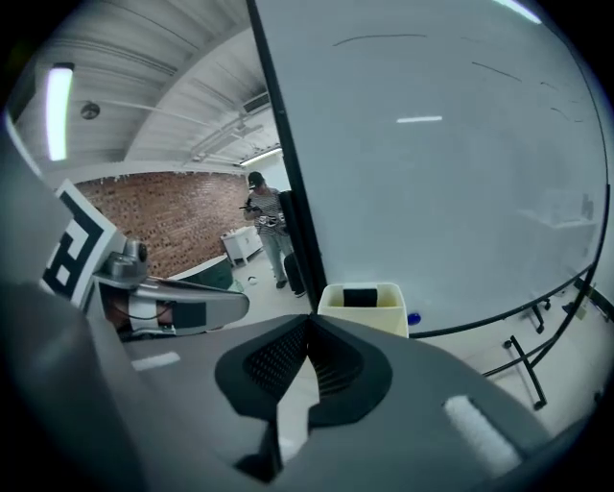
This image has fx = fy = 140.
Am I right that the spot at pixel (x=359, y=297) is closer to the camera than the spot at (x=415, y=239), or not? No
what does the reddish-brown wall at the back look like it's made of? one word brick
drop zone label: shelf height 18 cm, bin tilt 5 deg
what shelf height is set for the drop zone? The shelf height is set to 18 cm.
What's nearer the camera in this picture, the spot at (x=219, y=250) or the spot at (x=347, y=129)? The spot at (x=347, y=129)
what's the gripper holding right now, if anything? a white, flat-looking piece
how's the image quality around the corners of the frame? dark, heavy fisheye vignetting
